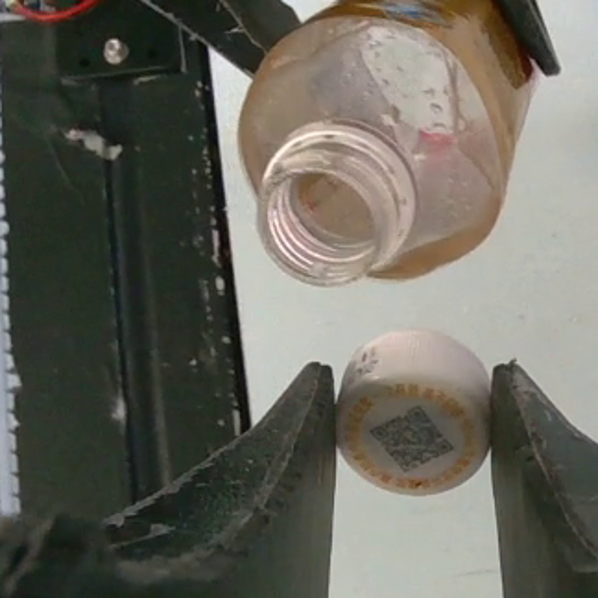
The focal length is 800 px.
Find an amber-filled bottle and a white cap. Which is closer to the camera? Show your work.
Amber-filled bottle: at (386, 100), depth ≈ 16.6 cm
White cap: at (414, 381), depth ≈ 13.6 cm
Comparison: 13.6 < 16.6
Answer: white cap
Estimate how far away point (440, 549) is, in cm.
42.7
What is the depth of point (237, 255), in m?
0.456
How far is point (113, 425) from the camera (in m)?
0.427
